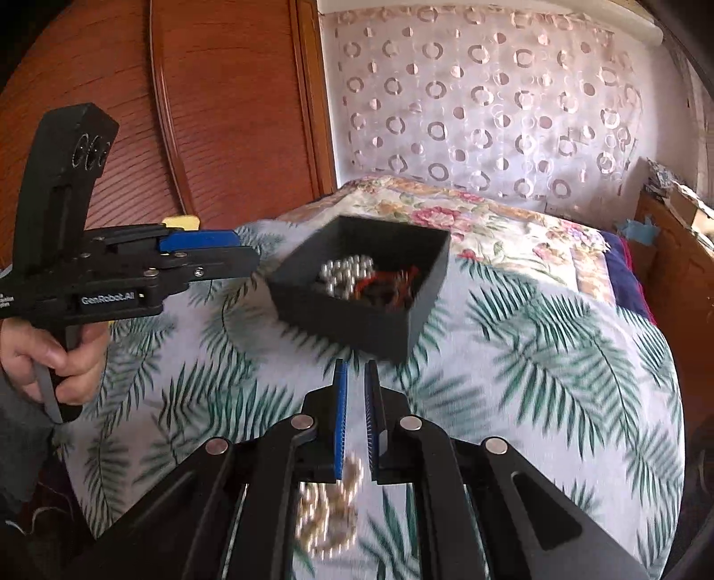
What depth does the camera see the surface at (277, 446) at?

It's about 2.6 in away.

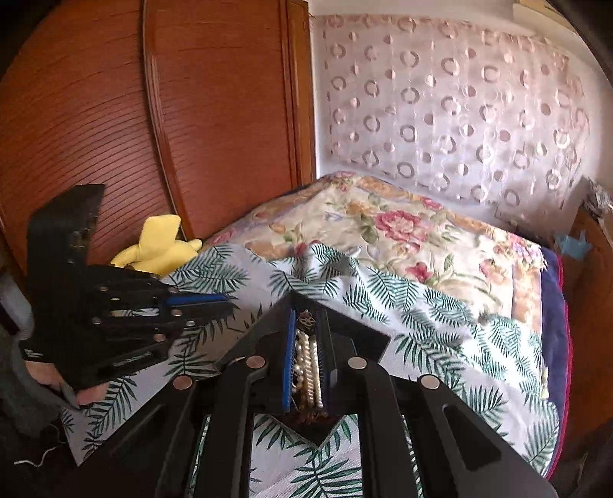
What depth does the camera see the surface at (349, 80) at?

It's about 61.4 in away.

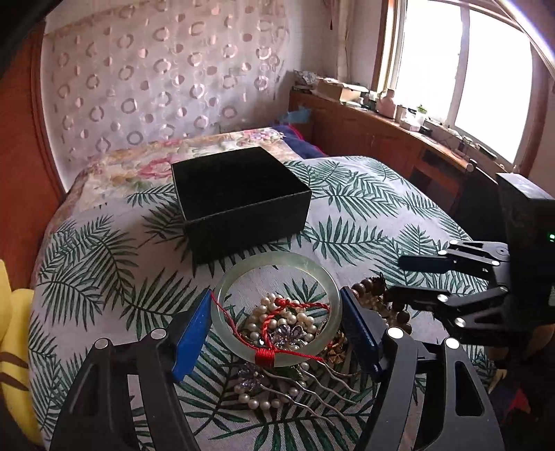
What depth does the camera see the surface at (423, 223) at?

It's about 11.4 in away.

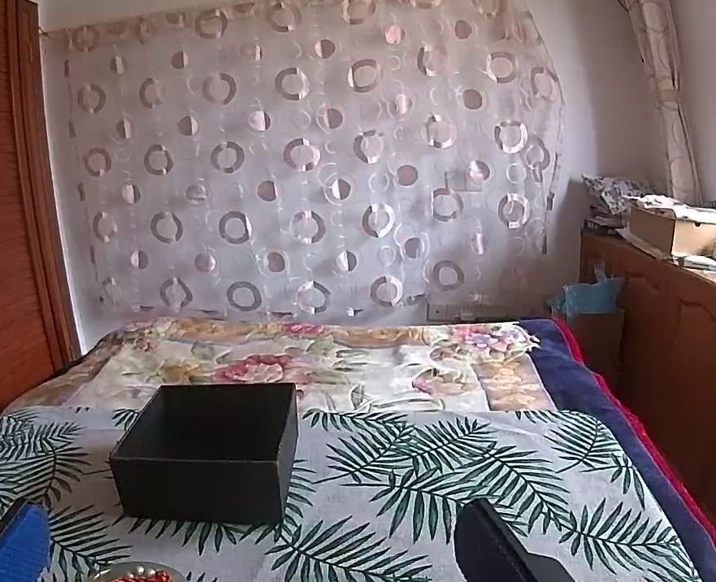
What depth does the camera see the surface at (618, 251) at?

It's about 72.9 in away.

